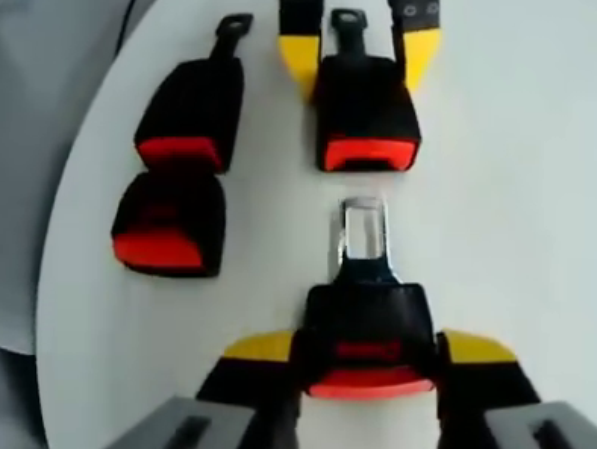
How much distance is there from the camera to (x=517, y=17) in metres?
0.226

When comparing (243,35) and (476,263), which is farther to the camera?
(243,35)

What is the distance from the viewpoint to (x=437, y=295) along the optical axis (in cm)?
13.9

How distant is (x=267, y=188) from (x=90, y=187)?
119mm

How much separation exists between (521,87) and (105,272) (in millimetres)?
308

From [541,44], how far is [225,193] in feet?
1.032

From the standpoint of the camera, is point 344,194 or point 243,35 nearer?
point 344,194

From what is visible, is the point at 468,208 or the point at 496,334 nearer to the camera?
the point at 496,334

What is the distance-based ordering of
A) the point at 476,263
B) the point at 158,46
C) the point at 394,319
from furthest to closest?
the point at 158,46
the point at 476,263
the point at 394,319

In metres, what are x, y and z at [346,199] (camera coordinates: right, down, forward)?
(0.024, -0.012, 0.158)

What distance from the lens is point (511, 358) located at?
2.95 inches

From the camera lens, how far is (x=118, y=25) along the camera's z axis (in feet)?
0.787

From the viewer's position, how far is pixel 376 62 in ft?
0.542

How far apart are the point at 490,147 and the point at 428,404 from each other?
15.0 centimetres

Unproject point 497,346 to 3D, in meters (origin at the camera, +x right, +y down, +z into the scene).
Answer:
(0.061, 0.041, 0.083)

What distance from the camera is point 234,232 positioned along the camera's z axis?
0.517 ft

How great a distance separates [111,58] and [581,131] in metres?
0.417

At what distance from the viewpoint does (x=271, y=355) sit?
0.092 m

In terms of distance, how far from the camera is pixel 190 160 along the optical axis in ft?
0.498

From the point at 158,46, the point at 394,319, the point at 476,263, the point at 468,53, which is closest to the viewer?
the point at 394,319

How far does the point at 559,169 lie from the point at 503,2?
232 mm

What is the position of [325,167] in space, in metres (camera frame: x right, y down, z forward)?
(0.013, -0.028, 0.159)

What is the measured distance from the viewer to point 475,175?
6.34 inches
